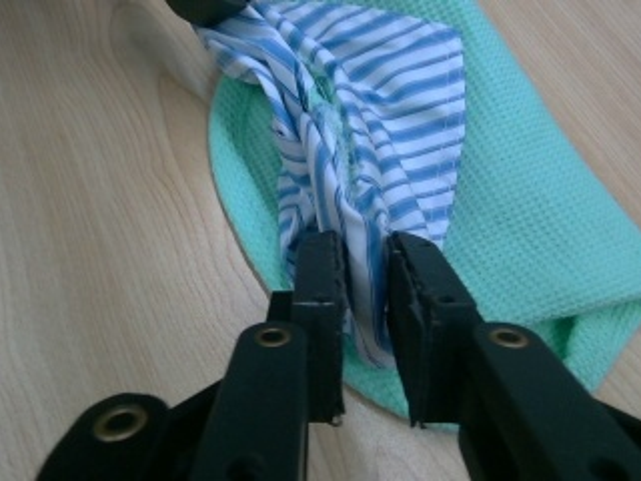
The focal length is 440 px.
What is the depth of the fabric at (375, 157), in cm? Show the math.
Real span ~ 6.7 cm
Endpoints: (279, 195), (464, 124)
Span in the image = sqrt((464 - 279)**2 + (195 - 124)**2) = 198 px
Depth = focal length * real span / span in the image = 440 * 6.7 / 198 = 14.9 cm
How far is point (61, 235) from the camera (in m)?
0.139
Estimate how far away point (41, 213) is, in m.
0.141
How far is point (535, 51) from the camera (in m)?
0.203
